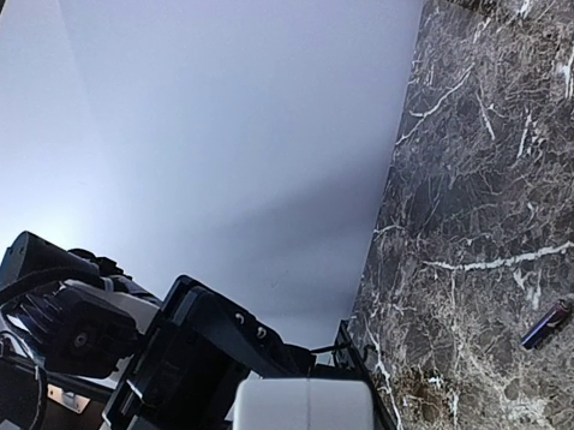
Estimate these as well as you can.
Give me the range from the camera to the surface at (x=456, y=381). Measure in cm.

about 31.5 cm

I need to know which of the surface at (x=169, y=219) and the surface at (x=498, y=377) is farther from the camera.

the surface at (x=169, y=219)

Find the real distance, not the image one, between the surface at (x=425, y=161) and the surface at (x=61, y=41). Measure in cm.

about 76.3 cm

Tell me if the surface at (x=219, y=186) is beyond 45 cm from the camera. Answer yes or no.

yes

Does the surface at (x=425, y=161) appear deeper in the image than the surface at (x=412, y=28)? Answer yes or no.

no

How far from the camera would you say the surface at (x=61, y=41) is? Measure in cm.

about 74.0 cm

